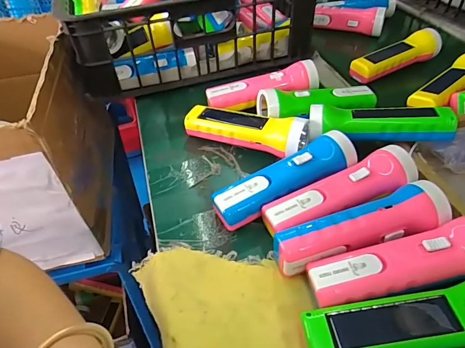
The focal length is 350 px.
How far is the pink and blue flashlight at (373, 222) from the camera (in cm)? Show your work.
Endpoints: (276, 254), (447, 197)
True size ≈ 16.9 cm
Size in the image = √((447 − 276)² + (254 − 197)²) = 180 px
Distance from the camera = focal length × true size ÷ size in the image = 350 × 16.9 ÷ 180 = 32.9 cm
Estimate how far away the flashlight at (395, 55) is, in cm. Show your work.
Endpoints: (351, 76), (440, 35)
True size ≈ 16.7 cm
Size in the image = √((440 − 351)² + (76 − 35)²) = 98 px
Distance from the camera = focal length × true size ÷ size in the image = 350 × 16.7 ÷ 98 = 59.6 cm
